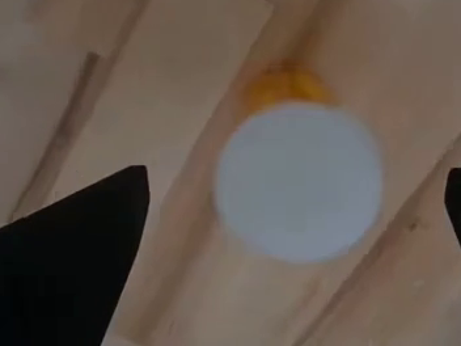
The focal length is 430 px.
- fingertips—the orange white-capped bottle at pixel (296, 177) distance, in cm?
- Approx. 0.4 cm
